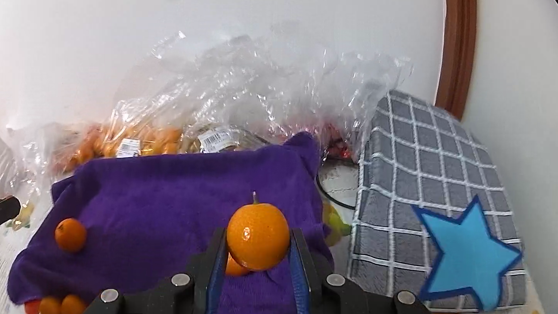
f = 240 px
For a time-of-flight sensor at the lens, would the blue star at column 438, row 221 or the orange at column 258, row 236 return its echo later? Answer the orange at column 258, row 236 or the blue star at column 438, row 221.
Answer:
The blue star.
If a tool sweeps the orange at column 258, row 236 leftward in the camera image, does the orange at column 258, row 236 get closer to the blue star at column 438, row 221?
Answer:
No.
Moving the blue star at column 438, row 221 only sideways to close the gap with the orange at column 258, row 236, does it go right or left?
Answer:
Left.
